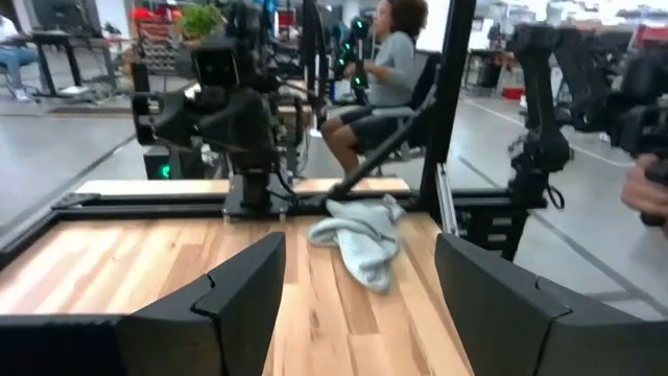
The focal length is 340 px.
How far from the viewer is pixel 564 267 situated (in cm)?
199.8

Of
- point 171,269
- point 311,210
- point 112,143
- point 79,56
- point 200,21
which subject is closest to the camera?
point 171,269

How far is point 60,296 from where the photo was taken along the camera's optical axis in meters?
0.452

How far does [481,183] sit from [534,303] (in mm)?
3042

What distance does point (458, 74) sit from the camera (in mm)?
589

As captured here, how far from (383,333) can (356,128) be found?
167.3 cm

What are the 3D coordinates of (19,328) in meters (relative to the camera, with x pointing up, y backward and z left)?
(-0.013, -0.033, 0.031)

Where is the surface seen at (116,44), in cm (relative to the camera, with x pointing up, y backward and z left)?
(210.3, -480.3, 316.1)

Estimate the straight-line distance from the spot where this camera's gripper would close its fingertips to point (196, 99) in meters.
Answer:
0.332

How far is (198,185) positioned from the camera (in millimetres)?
784

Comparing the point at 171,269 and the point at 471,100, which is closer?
the point at 171,269

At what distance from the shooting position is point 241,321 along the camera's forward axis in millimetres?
66

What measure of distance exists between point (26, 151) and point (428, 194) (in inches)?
160.82

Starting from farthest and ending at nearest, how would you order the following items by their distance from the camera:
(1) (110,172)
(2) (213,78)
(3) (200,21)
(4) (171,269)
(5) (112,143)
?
1. (5) (112,143)
2. (1) (110,172)
3. (3) (200,21)
4. (4) (171,269)
5. (2) (213,78)

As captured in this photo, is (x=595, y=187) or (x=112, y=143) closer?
(x=595, y=187)

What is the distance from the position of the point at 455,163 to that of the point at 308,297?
3.022 m

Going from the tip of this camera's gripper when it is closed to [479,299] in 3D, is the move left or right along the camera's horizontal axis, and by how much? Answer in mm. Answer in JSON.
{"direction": "right", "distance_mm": 24}

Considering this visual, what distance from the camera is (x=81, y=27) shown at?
4.608m

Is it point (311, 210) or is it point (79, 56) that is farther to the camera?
point (79, 56)

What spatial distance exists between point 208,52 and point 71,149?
12.817 ft

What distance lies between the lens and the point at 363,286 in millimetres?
500

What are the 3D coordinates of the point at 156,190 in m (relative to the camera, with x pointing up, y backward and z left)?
(0.000, -0.738, 0.396)

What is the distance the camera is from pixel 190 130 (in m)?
0.372

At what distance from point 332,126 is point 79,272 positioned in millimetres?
1647

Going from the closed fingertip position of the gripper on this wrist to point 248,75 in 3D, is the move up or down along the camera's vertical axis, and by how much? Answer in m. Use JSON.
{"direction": "up", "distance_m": 0.155}

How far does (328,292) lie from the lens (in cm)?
48.3

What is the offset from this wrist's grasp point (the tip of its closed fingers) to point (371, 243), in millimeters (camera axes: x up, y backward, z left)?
(-69, -451, -47)
